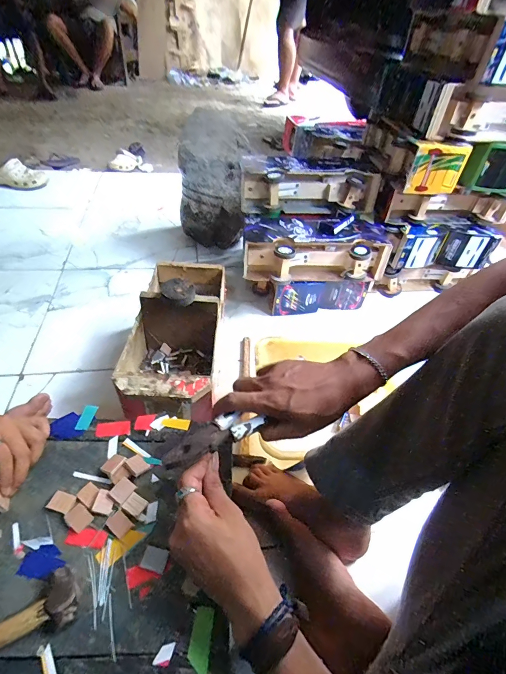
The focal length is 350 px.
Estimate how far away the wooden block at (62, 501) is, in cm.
38.2
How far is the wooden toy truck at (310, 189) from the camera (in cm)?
93.7
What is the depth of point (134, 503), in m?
0.387
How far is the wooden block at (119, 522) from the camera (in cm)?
37.5
